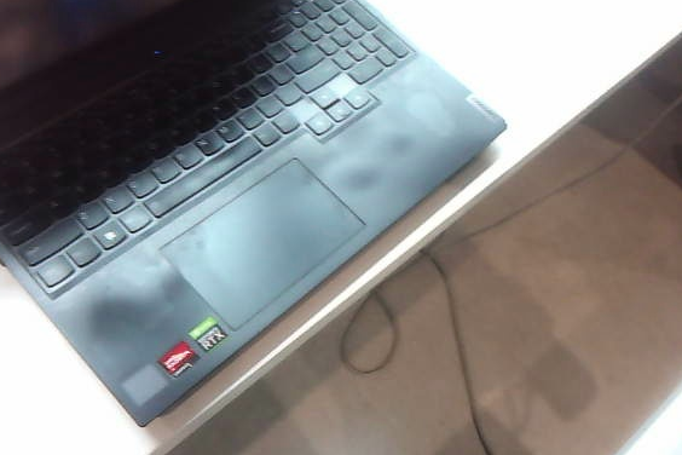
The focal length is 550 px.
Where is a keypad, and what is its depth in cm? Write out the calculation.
Pixel: (179, 125)
Endpoints: (1, 235), (381, 25)
Span in the image = √((381 − 1)² + (235 − 25)²) = 434 px
True span ≈ 33.7 cm
Distance from the camera = focal length × true span / span in the image = 550 × 33.7 / 434 = 42.7 cm
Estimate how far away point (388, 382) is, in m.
1.150
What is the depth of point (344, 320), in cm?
119.3
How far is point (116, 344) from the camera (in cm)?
33.3
